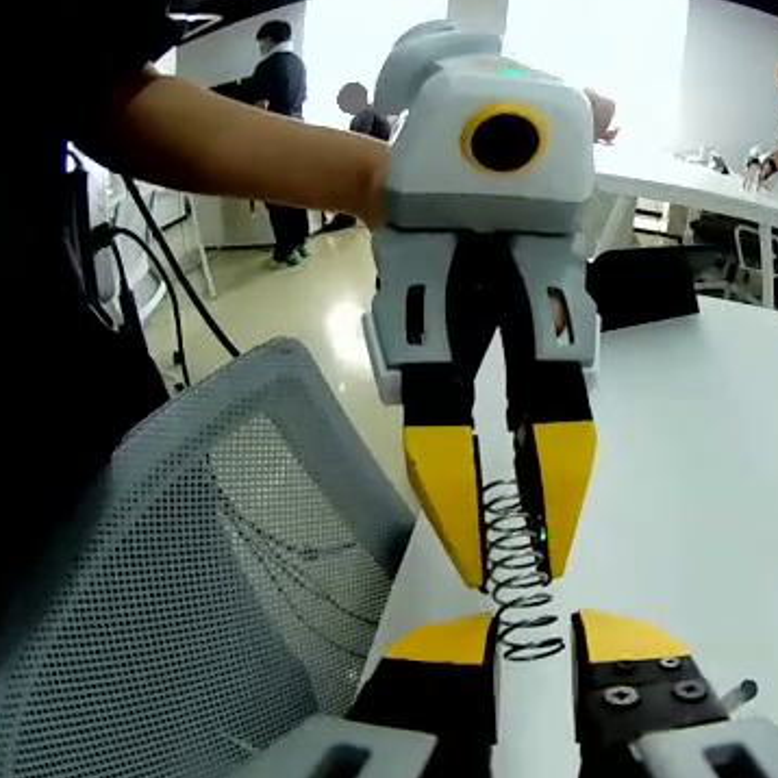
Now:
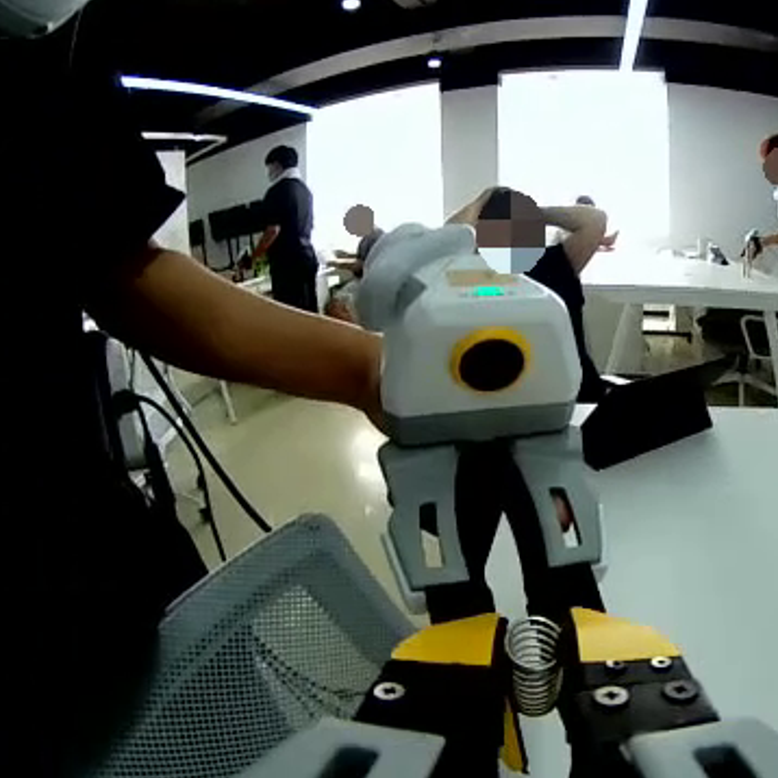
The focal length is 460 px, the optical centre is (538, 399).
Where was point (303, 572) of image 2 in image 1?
[269, 399]
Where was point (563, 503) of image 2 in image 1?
[560, 304]
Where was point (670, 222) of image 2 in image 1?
[675, 130]
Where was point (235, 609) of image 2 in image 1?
[194, 435]
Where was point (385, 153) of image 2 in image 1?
[387, 31]
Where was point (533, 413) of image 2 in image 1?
[540, 207]
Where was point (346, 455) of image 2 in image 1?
[324, 327]
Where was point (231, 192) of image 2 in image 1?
[222, 69]
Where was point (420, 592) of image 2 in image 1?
[396, 370]
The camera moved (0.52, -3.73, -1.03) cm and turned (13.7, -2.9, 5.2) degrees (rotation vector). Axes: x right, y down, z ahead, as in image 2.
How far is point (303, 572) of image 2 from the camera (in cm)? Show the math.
In image 1: (269, 399)
Lens distortion: too large to triangulate
Depth by eye ≈ 24.4 cm
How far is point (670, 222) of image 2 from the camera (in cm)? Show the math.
In image 1: (675, 130)
Lens distortion: too large to triangulate
Depth by eye ≈ 411.6 cm
